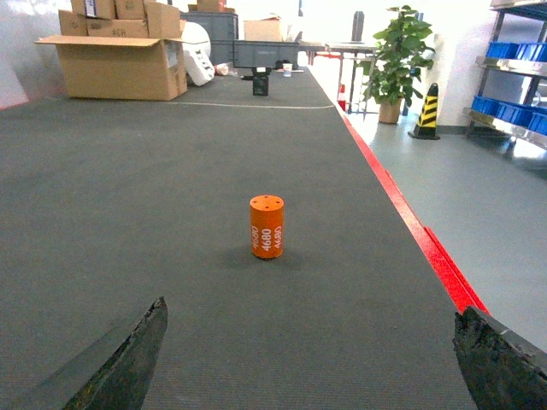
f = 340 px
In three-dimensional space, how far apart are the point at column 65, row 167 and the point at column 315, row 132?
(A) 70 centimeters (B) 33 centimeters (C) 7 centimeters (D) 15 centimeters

(A)

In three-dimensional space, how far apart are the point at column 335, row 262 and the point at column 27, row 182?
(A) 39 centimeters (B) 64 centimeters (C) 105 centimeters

(B)

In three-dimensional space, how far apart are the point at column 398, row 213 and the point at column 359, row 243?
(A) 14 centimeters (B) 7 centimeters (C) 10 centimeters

(A)

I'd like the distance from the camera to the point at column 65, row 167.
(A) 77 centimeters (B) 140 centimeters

(A)

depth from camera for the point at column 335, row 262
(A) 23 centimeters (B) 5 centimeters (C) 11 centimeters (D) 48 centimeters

(D)

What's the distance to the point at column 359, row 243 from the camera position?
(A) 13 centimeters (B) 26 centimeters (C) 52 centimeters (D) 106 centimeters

(C)

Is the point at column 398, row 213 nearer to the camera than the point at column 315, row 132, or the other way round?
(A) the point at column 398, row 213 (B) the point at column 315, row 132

(A)

